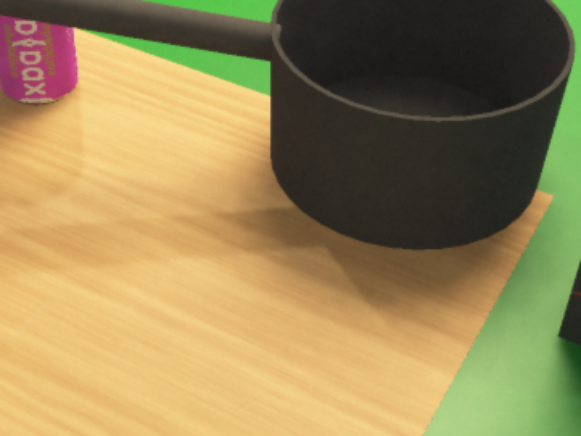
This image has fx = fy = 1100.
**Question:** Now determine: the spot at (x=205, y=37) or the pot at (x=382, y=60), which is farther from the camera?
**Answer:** The pot at (x=382, y=60) is farther.

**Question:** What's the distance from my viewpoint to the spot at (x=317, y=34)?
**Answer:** 70.1 centimeters, roughly.

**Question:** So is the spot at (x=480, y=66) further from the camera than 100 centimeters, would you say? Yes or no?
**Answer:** No.

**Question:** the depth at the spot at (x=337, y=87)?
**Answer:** Somewhere near 73.5 centimeters.

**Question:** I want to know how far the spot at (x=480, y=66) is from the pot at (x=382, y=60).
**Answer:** Approximately 6.4 centimeters.

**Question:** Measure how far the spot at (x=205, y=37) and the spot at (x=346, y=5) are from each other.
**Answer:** Straight line: 12.4 centimeters.

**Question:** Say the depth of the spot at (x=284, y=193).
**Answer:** It's about 66.3 centimeters away.

